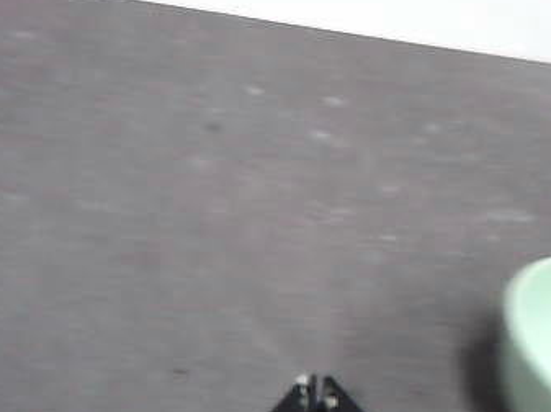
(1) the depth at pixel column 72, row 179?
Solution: 16.9 inches
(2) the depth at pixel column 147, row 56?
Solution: 24.6 inches
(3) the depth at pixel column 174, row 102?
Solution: 21.7 inches
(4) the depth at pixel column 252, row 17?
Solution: 30.2 inches
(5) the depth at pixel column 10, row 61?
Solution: 22.4 inches
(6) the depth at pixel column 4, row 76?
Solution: 21.3 inches
